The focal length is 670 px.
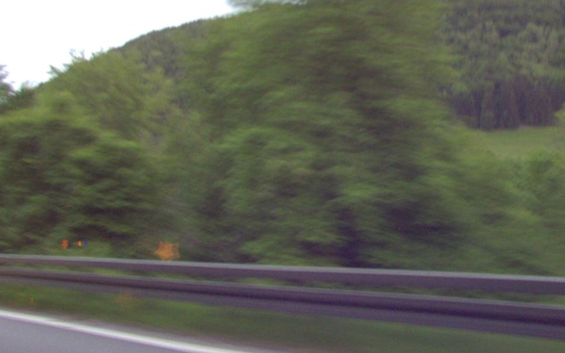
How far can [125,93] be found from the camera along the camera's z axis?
65.6 m

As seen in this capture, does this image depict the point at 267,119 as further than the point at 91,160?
Yes

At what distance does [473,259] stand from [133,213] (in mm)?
12272

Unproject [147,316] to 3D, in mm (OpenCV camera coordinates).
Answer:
(-2147, 2191, 10949)

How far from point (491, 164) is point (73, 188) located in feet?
64.0

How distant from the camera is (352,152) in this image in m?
24.6

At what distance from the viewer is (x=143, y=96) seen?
68.4m

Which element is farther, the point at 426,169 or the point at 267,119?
the point at 267,119

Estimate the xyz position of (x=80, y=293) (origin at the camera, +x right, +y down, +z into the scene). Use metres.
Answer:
(-3.55, 2.02, 12.18)

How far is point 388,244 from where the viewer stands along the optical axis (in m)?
24.5

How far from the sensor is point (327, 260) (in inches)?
1092

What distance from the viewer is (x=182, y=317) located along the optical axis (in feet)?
34.3

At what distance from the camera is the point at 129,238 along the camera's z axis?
80.6 feet

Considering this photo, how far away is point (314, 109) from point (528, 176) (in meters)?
54.4

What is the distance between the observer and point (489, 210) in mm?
30635

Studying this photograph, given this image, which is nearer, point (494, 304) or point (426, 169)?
point (494, 304)

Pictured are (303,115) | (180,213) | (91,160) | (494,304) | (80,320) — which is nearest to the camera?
(494,304)

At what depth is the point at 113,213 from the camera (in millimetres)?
24999

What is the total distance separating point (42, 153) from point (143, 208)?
4.49 meters

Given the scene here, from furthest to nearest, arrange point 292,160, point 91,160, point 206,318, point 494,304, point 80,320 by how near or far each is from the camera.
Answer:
point 292,160, point 91,160, point 80,320, point 206,318, point 494,304

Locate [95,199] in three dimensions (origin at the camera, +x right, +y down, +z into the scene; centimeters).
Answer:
(-642, 80, 2396)

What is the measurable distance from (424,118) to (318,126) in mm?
4024

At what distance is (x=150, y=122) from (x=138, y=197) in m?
38.7
